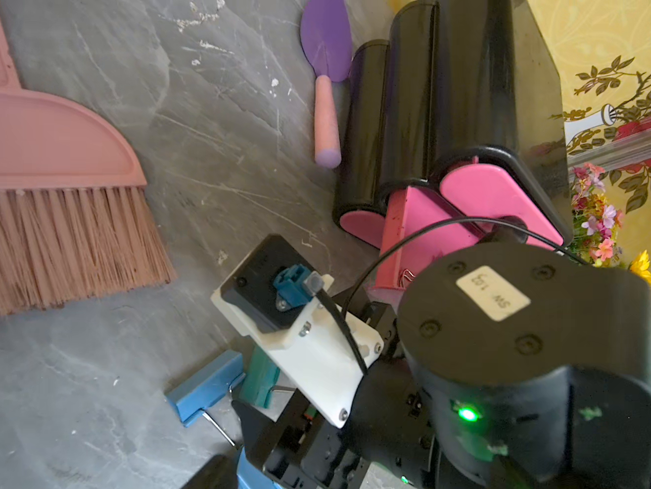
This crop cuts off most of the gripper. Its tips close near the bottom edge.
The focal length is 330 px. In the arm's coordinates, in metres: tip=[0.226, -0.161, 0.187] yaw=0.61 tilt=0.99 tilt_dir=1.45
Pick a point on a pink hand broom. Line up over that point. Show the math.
Pink hand broom: at (9, 203)
Going straight down, the gripper lands at: (164, 410)
Gap right in the picture ≈ -0.089 m
Gap up in the picture ≈ 0.107 m
Picture right, in the arm's axes = (cos(yaw), sin(yaw)) = (cos(0.61), sin(0.61)) = (0.820, 0.573)
Picture up, in the arm's axes = (-sin(yaw), cos(yaw)) = (-0.573, 0.820)
Move = gap right · picture right + gap up · picture up = -0.089 · (0.820, 0.573) + 0.107 · (-0.573, 0.820) = (-0.134, 0.037) m
New position = tip + move = (0.226, -0.161) + (-0.134, 0.037) = (0.092, -0.124) m
Length of the move = √((-0.134)² + 0.037²) = 0.139 m
Lined up before moving (within 0.02 m)? 0.139 ≥ 0.02, so no
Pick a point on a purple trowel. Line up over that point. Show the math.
Purple trowel: at (325, 43)
Going straight down, the gripper lands at: (164, 410)
Gap right in the picture ≈ 0.119 m
Gap up in the picture ≈ 0.350 m
Picture right, in the arm's axes = (cos(yaw), sin(yaw)) = (cos(0.61), sin(0.61)) = (0.820, 0.573)
Picture up, in the arm's axes = (-sin(yaw), cos(yaw)) = (-0.573, 0.820)
Move = gap right · picture right + gap up · picture up = 0.119 · (0.820, 0.573) + 0.350 · (-0.573, 0.820) = (-0.103, 0.355) m
New position = tip + move = (0.226, -0.161) + (-0.103, 0.355) = (0.123, 0.194) m
Length of the move = √((-0.103)² + 0.355²) = 0.370 m
Lined up before moving (within 0.02 m)? 0.370 ≥ 0.02, so no
